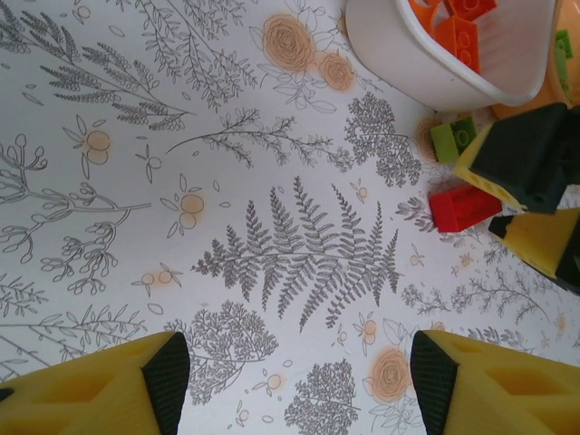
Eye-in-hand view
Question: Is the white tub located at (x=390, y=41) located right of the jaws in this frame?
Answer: Yep.

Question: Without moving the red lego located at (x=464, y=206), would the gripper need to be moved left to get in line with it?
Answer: Nope.

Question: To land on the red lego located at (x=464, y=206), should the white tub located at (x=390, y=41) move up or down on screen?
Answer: Down.

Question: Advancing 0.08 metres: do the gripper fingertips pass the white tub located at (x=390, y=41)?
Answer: Nope.

